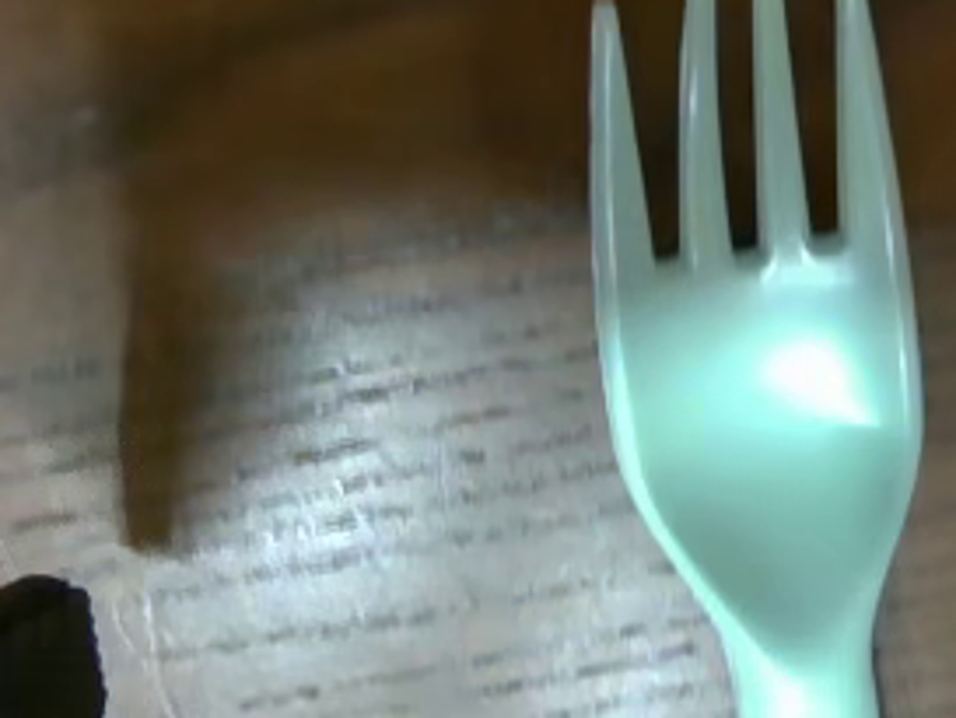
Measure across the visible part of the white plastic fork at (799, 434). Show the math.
True span ≈ 2.6 cm
Endpoints: (618, 454), (918, 421)
Span in pixels = √((918 − 618)² + (454 − 421)²) = 302 px
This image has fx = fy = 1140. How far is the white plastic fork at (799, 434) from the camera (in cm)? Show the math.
Depth = focal length × true span / span in pixels = 1140 × 2.6 / 302 = 9.8 cm
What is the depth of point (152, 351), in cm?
9.8
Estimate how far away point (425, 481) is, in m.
0.103
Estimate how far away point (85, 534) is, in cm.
10.6
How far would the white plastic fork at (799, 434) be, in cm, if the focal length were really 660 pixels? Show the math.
Depth = focal length × true span / span in pixels = 660 × 2.6 / 302 = 5.7 cm
